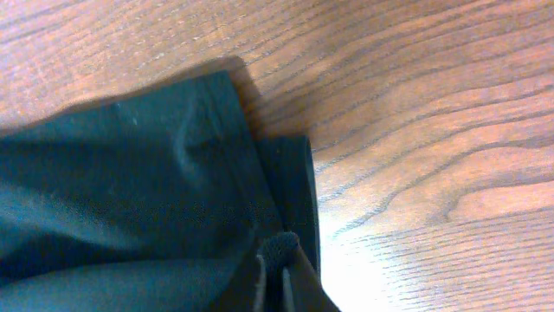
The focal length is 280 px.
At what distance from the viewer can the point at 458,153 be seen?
0.165 meters

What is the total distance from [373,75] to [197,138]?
11.9cm

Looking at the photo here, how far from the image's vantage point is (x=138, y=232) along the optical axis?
20.8 centimetres

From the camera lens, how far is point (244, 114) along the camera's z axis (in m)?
0.183

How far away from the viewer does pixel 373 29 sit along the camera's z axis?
160 mm

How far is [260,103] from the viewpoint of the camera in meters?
0.180

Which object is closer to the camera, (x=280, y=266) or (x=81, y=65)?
(x=280, y=266)

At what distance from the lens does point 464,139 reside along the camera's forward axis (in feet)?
0.535

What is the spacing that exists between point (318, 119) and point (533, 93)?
11.7cm

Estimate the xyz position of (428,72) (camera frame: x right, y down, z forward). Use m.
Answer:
(0.088, -0.047, 0.159)

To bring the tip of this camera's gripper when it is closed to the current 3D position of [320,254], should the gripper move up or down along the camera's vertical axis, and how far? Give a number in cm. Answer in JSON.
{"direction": "down", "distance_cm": 3.4}

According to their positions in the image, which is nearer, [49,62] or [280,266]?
[280,266]

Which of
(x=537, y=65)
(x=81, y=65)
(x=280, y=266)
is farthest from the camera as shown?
(x=81, y=65)

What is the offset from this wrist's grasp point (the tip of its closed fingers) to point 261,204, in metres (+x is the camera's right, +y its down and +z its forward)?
(-0.008, -0.001, 0.095)

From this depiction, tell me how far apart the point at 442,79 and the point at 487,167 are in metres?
0.059

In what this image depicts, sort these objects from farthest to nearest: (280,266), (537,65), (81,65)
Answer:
(81,65) → (537,65) → (280,266)

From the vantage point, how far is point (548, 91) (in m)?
0.151

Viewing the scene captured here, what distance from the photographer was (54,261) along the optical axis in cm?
22.6

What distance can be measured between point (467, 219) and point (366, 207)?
6.1 centimetres

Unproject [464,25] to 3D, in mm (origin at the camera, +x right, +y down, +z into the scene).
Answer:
(104, -70, 151)

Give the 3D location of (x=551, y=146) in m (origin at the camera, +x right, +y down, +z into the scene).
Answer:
(0.155, -0.005, 0.156)

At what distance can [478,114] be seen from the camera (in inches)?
6.27

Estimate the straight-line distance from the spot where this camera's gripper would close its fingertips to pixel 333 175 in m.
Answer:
0.097

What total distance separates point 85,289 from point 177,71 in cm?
18.2

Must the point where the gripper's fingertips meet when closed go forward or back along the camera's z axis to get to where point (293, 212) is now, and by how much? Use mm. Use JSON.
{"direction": "forward", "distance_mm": 93}

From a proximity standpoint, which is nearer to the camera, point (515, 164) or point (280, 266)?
point (280, 266)

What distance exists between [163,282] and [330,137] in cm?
16.0
